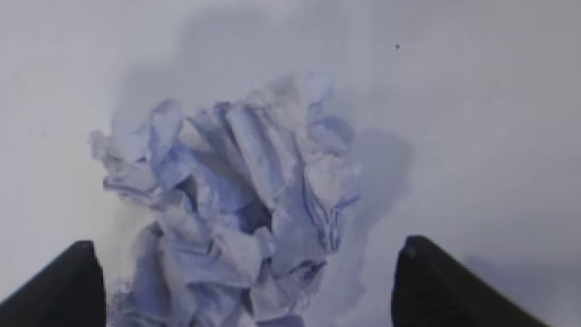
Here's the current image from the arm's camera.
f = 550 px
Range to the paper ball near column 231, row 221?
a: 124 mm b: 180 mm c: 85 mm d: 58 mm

a

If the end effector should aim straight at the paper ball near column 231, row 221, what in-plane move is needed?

3 mm left, 5 mm up

